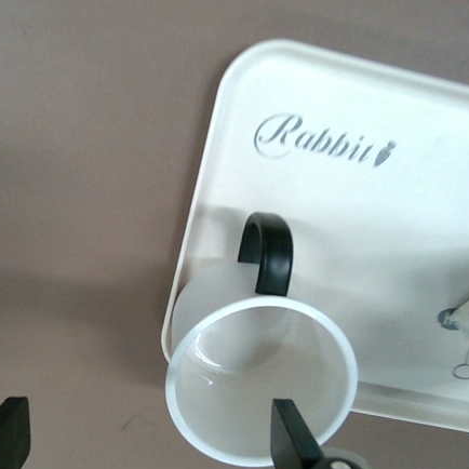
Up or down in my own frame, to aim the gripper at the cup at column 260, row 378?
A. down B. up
A
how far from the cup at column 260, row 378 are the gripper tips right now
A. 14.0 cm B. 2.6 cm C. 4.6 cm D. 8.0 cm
A
